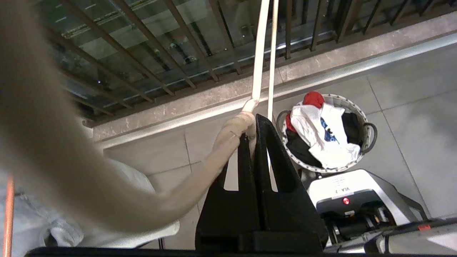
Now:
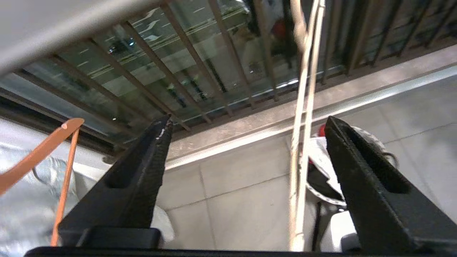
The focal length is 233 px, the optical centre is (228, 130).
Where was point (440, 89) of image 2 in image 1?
[428, 60]
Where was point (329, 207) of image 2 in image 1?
[309, 174]
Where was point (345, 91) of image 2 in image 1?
[334, 59]
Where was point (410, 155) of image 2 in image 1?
[391, 126]
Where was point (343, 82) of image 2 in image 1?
[333, 49]
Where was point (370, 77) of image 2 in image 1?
[360, 45]
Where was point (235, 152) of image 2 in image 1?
[220, 119]
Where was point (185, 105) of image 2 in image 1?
[168, 68]
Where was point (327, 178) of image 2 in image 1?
[308, 146]
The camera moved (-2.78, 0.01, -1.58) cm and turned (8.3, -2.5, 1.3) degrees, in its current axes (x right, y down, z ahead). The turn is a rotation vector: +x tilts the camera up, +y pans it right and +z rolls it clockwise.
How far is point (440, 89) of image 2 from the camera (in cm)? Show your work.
Same point in image 1: (428, 60)
Lens distortion: small
Corrected for the turn = (428, 60) rotated by (-8.3, 2.5, -1.3) degrees = (438, 89)
Shift in x = 438 - 440 = -2 px, too small to triangulate
Depth by eye: about 124.4 cm
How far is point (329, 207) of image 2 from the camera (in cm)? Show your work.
Same point in image 1: (309, 174)
Lens distortion: small
Corrected for the turn = (309, 174) rotated by (-8.3, 2.5, -1.3) degrees = (325, 209)
Shift in x = 325 - 329 = -4 px, too small to triangulate
Depth by eye: about 121.9 cm
